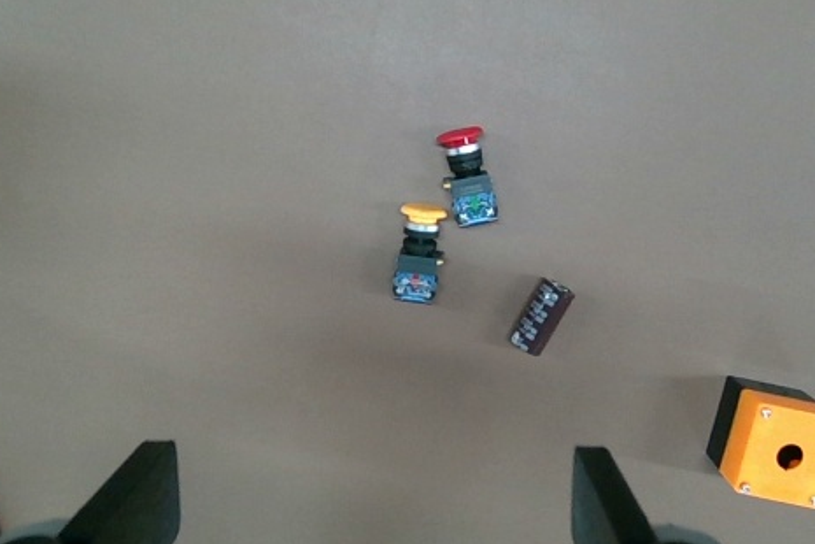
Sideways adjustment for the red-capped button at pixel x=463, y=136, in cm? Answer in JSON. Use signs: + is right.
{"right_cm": 4.4}
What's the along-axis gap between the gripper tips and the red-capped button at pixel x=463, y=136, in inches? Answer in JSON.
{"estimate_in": 15.6}
